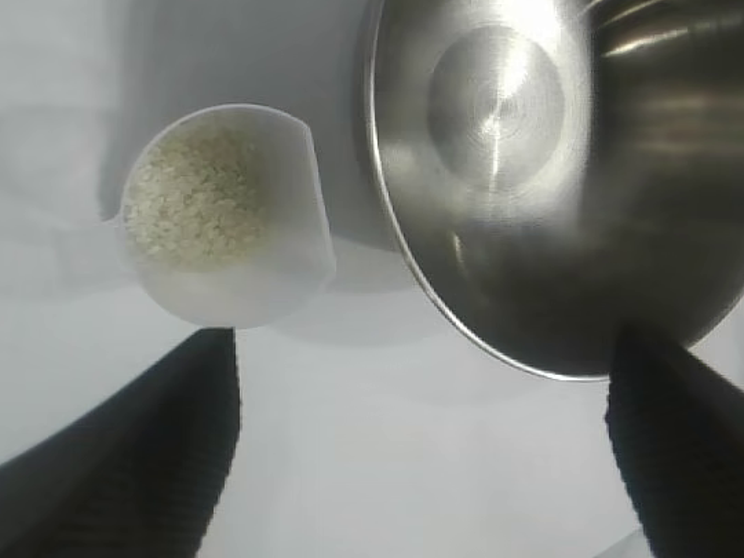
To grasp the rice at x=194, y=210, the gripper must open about 6 cm.
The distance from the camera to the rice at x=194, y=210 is 30 cm.
